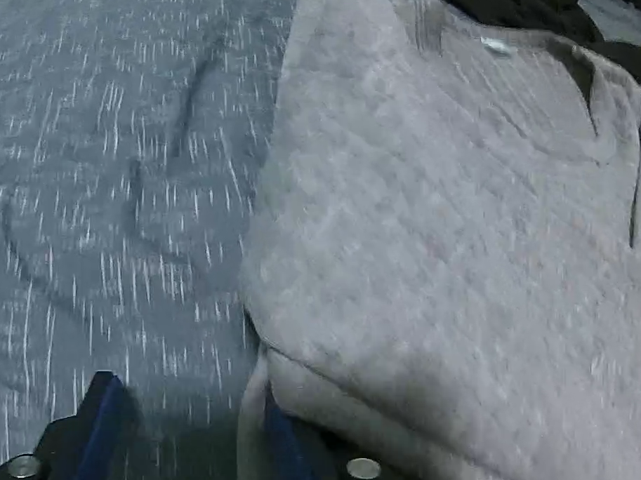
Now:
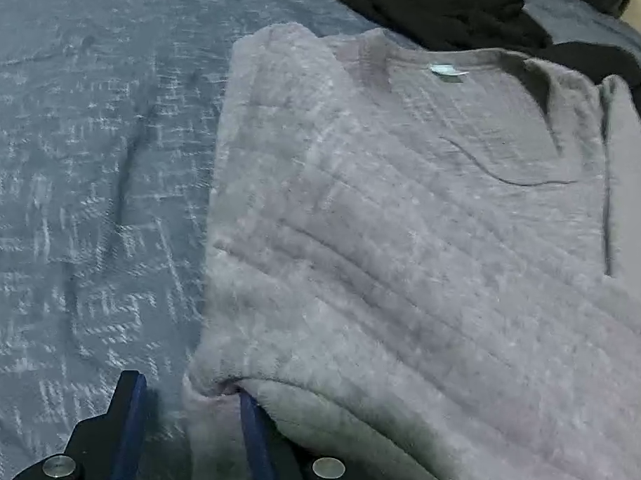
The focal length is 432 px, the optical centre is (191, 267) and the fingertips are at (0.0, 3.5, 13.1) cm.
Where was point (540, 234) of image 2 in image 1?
[570, 197]
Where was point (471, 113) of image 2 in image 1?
[516, 85]
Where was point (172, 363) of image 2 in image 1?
[225, 251]
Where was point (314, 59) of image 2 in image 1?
[375, 7]
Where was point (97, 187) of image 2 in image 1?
[167, 97]
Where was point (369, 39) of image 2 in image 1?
[426, 4]
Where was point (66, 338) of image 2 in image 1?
[129, 222]
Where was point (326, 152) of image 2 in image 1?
[380, 85]
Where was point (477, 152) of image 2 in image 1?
[518, 118]
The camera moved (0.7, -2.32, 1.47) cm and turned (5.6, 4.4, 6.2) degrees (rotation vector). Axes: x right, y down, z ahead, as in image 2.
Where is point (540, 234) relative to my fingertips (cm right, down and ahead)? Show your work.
Match in image 1: (570, 197)
Lens distortion: too large to triangulate
Depth ≈ 15.6 cm
Right of the camera ≈ 16.6 cm
Down from the camera ≈ -1.6 cm
From the fingertips = (right, down, depth) - fingertips = (16.6, -1.6, 15.6) - (0.0, 3.5, 13.1) = (16.6, -5.1, 2.5) cm
Between the fingers? no
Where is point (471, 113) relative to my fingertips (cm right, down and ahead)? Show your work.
Match in image 1: (516, 85)
Lens distortion: too large to triangulate
Depth ≈ 22.4 cm
Right of the camera ≈ 18.1 cm
Down from the camera ≈ -10.0 cm
From the fingertips = (right, down, depth) - fingertips = (18.1, -10.0, 22.4) - (0.0, 3.5, 13.1) = (18.1, -13.5, 9.3) cm
Between the fingers? no
